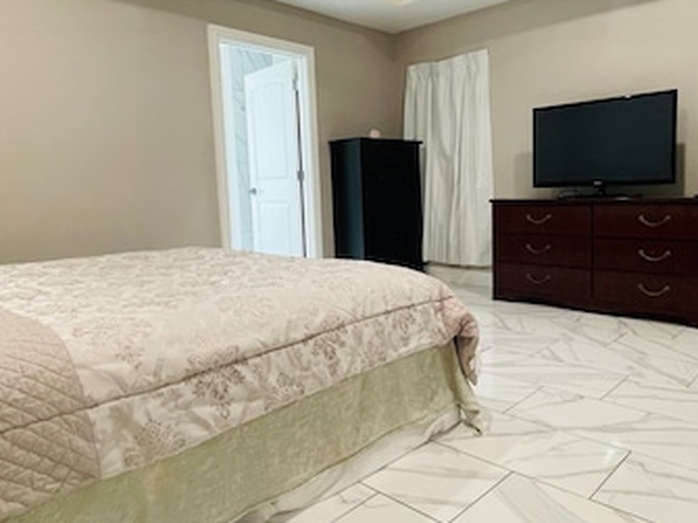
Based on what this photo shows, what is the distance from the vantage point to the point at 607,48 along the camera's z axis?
3.59m

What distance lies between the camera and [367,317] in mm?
1613

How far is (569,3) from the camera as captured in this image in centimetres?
373

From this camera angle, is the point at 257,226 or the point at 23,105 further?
the point at 257,226

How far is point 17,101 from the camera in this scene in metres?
2.84

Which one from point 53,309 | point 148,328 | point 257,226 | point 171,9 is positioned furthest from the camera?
point 257,226

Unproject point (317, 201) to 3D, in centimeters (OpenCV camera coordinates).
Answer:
(-25, -52, 434)

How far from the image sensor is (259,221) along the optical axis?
16.0 feet

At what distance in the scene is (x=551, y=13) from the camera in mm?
3832

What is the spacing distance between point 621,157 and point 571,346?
141cm

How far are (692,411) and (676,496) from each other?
671 millimetres

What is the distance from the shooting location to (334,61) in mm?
4388

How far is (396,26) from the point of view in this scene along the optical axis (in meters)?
4.60

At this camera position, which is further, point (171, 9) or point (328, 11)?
point (328, 11)

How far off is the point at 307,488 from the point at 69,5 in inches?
117

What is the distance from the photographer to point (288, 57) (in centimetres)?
423

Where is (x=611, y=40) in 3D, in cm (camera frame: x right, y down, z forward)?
(188, -159, 356)

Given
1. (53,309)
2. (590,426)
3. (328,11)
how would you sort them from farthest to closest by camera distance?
1. (328,11)
2. (590,426)
3. (53,309)

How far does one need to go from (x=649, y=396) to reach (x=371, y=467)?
1273 millimetres

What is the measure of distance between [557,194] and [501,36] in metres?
1.39

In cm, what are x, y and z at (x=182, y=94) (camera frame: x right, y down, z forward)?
(-111, -113, 348)

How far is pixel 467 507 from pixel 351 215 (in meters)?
3.04

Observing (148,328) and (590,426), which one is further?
(590,426)
